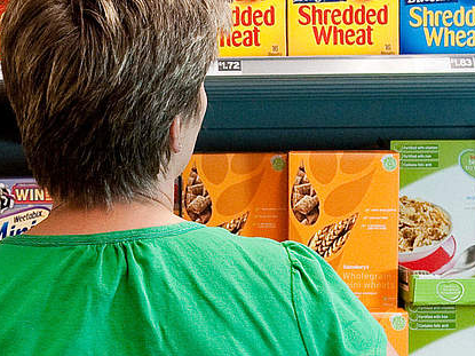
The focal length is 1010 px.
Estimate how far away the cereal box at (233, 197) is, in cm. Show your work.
Edge pixels: (177, 197), (288, 197)
Actual size ≈ 20.6 cm
Size in the image = 288 − 177 = 111 px
Distance = focal length × actual size ÷ size in the image = 1010 × 20.6 ÷ 111 = 187.4 cm
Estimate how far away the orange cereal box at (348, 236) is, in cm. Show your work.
Edge pixels: (372, 150), (372, 312)
Actual size ≈ 29.7 cm
Size in the image = 312 − 150 = 162 px
Distance = focal length × actual size ÷ size in the image = 1010 × 29.7 ÷ 162 = 185.2 cm
